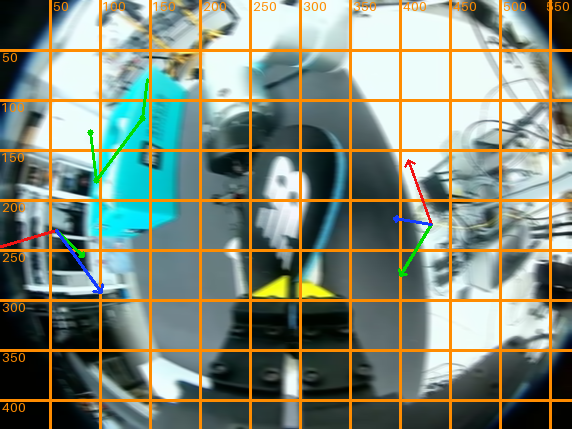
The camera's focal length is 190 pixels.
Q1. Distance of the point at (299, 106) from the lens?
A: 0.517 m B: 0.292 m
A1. B

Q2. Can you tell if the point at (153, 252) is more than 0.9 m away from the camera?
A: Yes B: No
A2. B

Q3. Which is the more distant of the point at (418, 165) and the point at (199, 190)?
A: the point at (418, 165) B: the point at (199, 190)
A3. A

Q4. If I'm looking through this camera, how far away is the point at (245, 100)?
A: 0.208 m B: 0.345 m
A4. A

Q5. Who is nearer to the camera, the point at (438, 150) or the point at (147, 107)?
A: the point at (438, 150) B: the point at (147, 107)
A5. B

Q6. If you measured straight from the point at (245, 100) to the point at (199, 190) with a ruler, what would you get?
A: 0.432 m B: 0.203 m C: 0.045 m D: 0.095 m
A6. B

